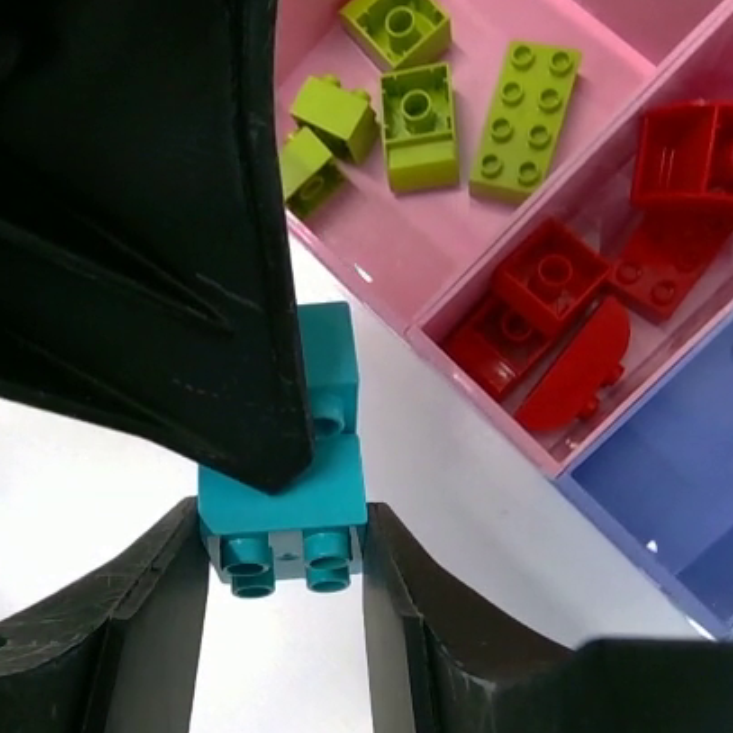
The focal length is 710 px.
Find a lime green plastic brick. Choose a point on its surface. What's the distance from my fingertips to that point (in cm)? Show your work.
Where the fingertips would meet: pixel (285, 516), depth ≈ 14.9 cm
Lime green plastic brick: pixel (535, 87), depth ≈ 29.9 cm
Ahead = object depth - fingertip depth = 29.9 - 14.9 = 15.0 cm
Right of the fingertips ≈ 10.1 cm
Down from the fingertips ≈ -16.3 cm
Total distance = √(ahead² + right² + down²) = √(15.0² + 10.1² + (-16.3)²) = 24.3 cm
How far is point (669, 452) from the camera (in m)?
0.301
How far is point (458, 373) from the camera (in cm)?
25.3
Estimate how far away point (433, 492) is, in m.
0.326
